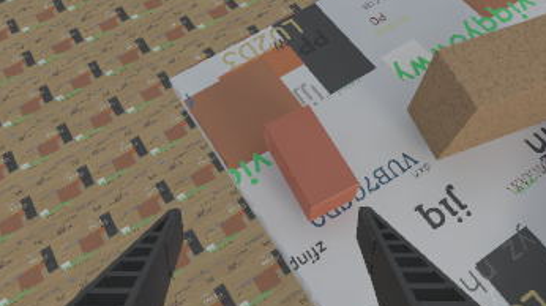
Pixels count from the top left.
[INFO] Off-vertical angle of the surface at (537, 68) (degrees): 90 degrees
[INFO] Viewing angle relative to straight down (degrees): 26 degrees
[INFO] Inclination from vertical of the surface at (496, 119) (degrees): 0 degrees
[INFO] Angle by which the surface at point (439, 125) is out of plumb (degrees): 0 degrees
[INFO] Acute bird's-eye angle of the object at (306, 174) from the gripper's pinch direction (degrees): 64 degrees
